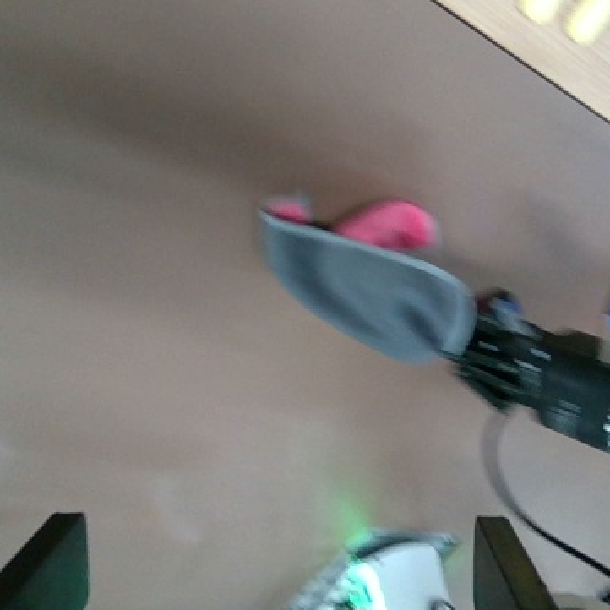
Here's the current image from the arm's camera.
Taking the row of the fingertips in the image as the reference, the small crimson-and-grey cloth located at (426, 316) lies above it.
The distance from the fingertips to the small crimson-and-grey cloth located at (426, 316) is 365 mm.
